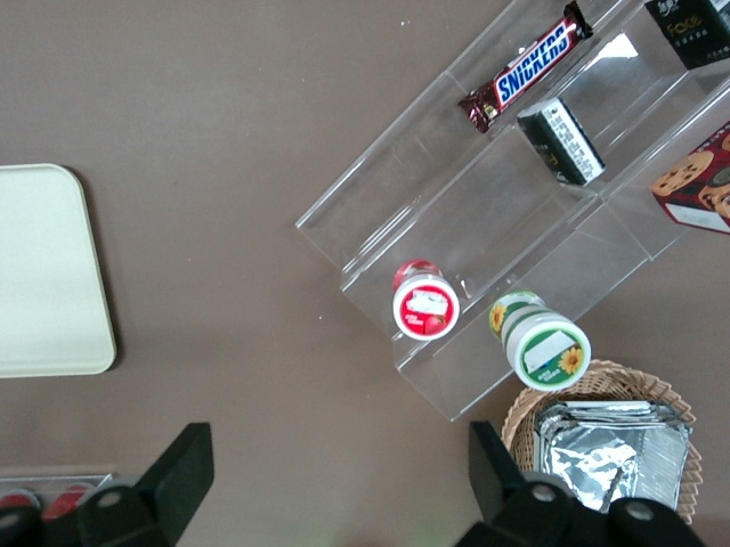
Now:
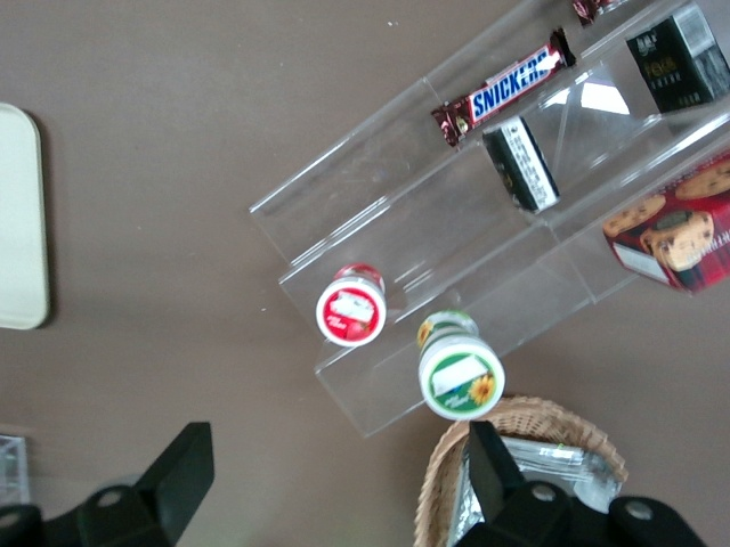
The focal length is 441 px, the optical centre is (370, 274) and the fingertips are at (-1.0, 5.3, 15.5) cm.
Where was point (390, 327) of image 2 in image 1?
[462, 316]
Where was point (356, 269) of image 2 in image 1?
[416, 266]
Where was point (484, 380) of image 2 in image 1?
[572, 351]
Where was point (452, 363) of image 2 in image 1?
[541, 340]
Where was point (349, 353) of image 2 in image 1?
[427, 346]
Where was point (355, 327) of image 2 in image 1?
[432, 321]
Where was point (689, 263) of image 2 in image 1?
out of view
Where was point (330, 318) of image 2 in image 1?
[407, 317]
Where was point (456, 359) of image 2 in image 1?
[544, 336]
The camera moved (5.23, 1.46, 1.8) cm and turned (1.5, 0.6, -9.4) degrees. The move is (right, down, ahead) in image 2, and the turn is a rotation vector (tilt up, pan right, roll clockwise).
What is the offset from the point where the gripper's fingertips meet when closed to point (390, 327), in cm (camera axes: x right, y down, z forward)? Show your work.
In image 1: (462, 316)
Lens distortion: small
Without the rotation = (462, 316) rotated by (-1.5, -0.6, 9.4) degrees = (448, 342)
Disparity in x = 448 - 390 = 58 px
Pixels from centre = 448 - 370 = 78 px
Depth = (focal length · move right - pixels from centre · move ahead) / disparity = (441 · 5.23 - 78 · 1.8) / 58 = (2306.43 - 140.4) / 58 = 2166.03 / 58 = 37.3 cm
Right of the camera = (x - centre x) · depth / focal length = (390 - 370) · 37.3 / 441 = 1.7 cm
Down from the camera = (y - centre y) · depth / focal length = (327 - 274) · 37.3 / 441 = 4.5 cm
Offset = (right, down, depth) - fingertips = (1.7, 4.5, 37.3) - (-1.0, 5.3, 15.5) = (2.7, -0.8, 21.8) cm
Would closing now pinch that exact spot? no
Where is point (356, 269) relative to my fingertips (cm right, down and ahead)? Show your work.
In image 1: (416, 266)
Lens distortion: small
Without the rotation = (416, 266) rotated by (-1.5, -0.6, 9.4) degrees = (411, 285)
Disparity in x = 411 - 356 = 55 px
Pixels from centre = 411 - 370 = 41 px
Depth = (focal length · move right - pixels from centre · move ahead) / disparity = (441 · 5.23 - 41 · 1.8) / 55 = (2306.43 - 73.8) / 55 = 2232.63 / 55 = 40.6 cm
Right of the camera = (x - centre x) · depth / focal length = (356 - 370) · 40.6 / 441 = -1.3 cm
Down from the camera = (y - centre y) · depth / focal length = (269 - 274) · 40.6 / 441 = -0.5 cm
Offset = (right, down, depth) - fingertips = (-1.3, -0.5, 40.6) - (-1.0, 5.3, 15.5) = (-0.3, -5.8, 25.1) cm
Would closing now pinch that exact spot? no
